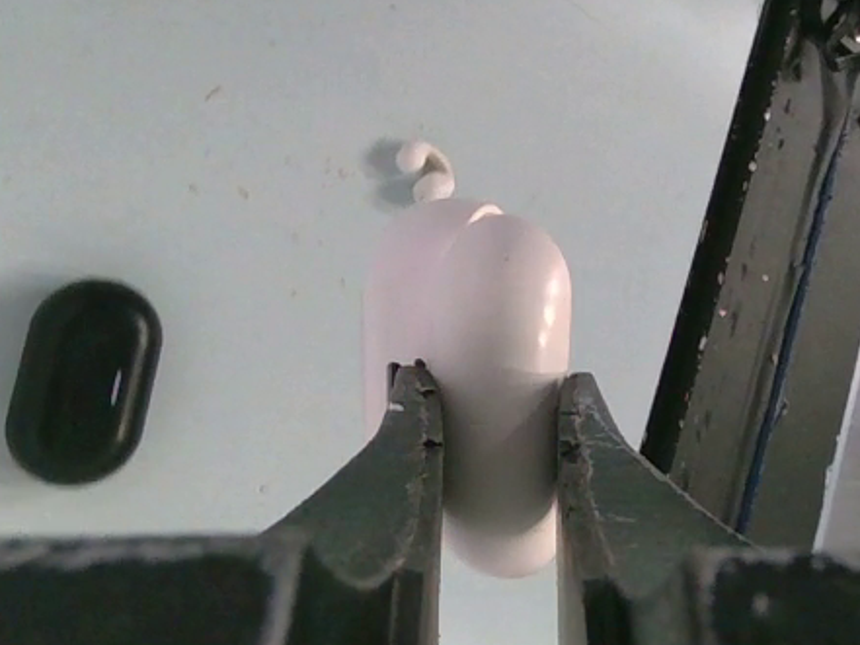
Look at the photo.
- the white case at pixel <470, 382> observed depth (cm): 13.3
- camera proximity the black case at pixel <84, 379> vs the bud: black case
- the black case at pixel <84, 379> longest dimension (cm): 6.5
